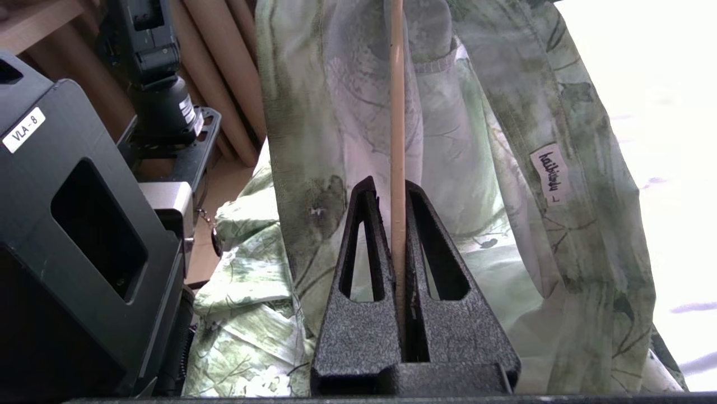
- the spot at pixel (41, 188) camera distance: 24.5 cm
- the spot at pixel (31, 371) depth (from camera): 29.1 cm
- proximity winner the spot at pixel (5, 115) vs the spot at pixel (209, 381): The spot at pixel (5, 115)
- less depth (the spot at pixel (122, 285) vs the spot at pixel (227, 168)): The spot at pixel (122, 285)
- the spot at pixel (261, 256) distance from lens: 39.5 cm
- range the spot at pixel (31, 371) to the spot at pixel (41, 188): 16.2 cm
